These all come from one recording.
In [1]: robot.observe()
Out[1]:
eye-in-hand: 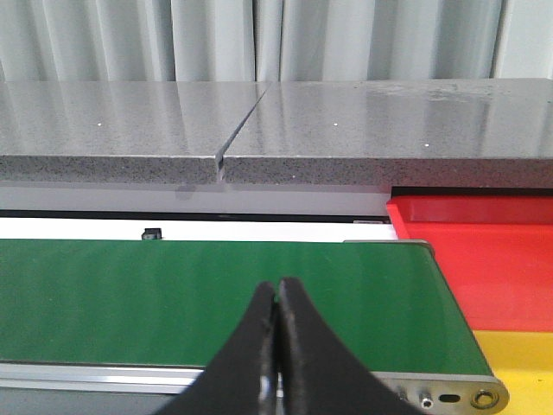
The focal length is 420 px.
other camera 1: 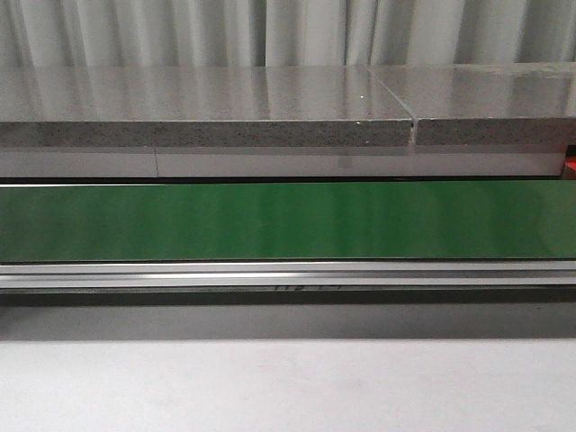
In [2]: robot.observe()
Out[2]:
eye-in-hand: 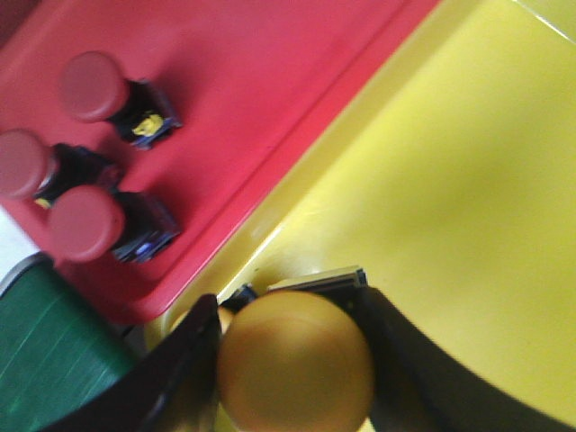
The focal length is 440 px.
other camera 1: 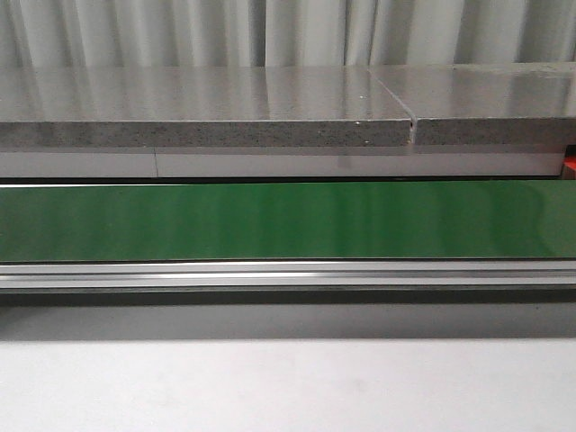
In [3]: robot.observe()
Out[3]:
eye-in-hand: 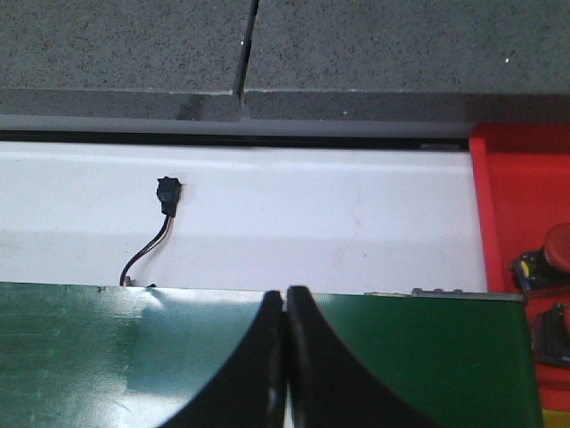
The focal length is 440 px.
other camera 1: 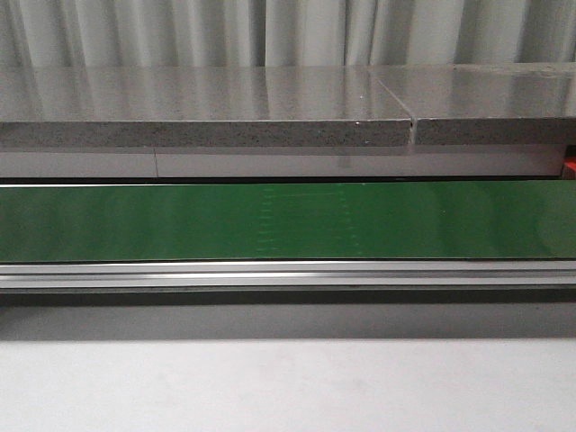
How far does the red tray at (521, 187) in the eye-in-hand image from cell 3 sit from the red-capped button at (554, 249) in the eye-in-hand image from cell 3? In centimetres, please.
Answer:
12 cm.
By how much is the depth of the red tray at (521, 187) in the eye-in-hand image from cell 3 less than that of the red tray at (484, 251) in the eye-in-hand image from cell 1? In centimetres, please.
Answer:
8 cm.
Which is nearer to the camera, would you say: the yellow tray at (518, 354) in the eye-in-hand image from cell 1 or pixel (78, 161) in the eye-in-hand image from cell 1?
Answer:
The yellow tray at (518, 354) in the eye-in-hand image from cell 1.
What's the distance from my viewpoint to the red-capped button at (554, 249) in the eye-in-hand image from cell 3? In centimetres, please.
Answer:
31 cm.
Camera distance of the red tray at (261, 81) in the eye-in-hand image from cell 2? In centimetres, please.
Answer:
30 cm.
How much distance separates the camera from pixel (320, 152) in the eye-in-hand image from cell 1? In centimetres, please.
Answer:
54 cm.
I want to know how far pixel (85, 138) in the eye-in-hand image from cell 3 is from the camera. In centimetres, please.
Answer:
49 cm.
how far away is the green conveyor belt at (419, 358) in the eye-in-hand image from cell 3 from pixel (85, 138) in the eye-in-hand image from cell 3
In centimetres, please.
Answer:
41 cm.
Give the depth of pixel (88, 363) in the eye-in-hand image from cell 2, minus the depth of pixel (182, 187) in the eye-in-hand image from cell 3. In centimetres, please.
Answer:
-22 cm.
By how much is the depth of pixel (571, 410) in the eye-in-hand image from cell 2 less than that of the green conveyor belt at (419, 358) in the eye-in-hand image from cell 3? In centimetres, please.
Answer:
5 cm.
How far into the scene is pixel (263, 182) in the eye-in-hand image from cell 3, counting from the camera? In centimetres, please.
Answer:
45 cm.
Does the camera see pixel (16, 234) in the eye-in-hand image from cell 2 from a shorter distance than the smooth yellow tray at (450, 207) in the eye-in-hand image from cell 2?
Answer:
No.
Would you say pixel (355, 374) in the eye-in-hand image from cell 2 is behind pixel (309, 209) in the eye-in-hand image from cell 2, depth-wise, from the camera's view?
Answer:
No.
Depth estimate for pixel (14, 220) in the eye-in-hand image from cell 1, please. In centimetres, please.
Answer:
61 cm.
